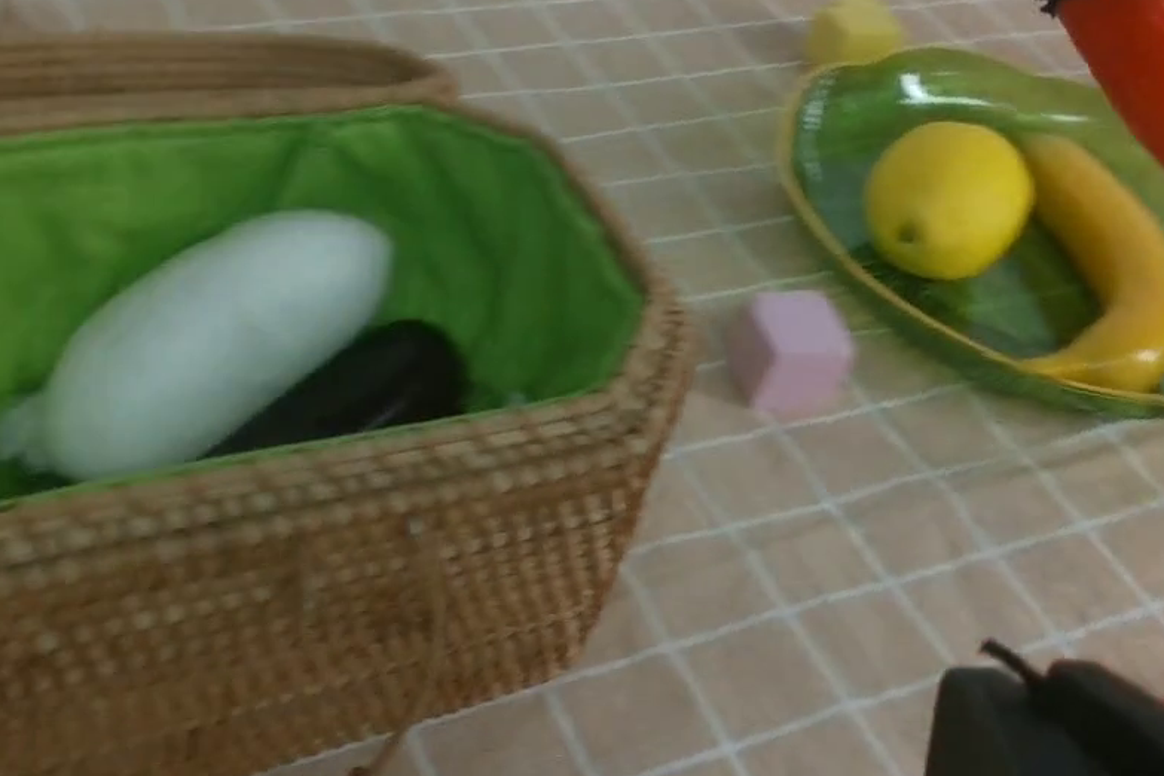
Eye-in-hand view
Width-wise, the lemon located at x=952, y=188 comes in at 2.9 in.
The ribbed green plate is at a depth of 24.8 in.
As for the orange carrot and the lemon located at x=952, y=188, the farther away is the lemon.
